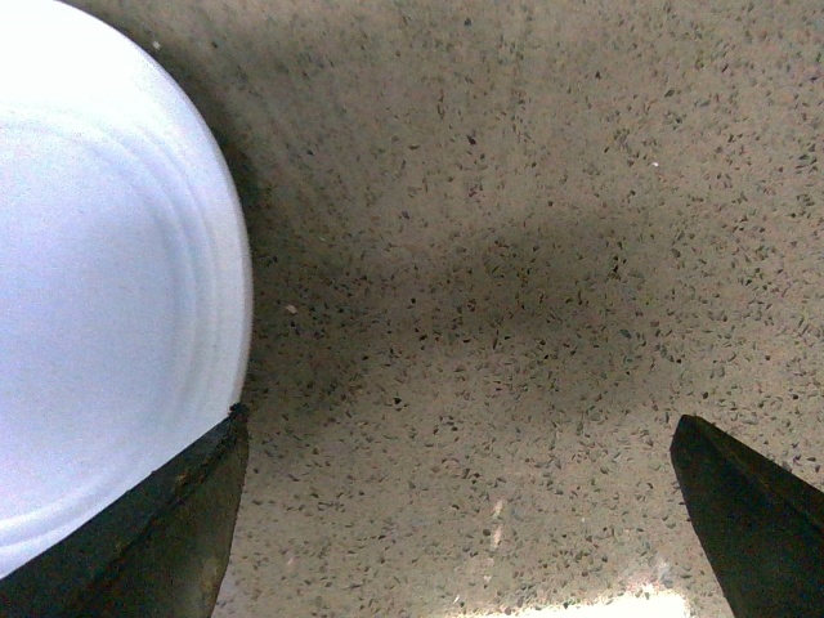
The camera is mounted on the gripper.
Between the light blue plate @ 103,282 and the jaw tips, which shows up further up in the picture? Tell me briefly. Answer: The light blue plate @ 103,282 is further up in the picture.
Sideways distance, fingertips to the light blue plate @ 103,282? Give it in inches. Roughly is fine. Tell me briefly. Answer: Measured left/right from the fingertips, the light blue plate @ 103,282 sits 5 inches left.
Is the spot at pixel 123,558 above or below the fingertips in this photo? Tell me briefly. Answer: In the photo, the spot at pixel 123,558 is below the fingertips.
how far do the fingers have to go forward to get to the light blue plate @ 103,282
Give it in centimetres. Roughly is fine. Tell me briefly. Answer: To be level with the light blue plate @ 103,282, the gripper must still advance 8 centimetres.
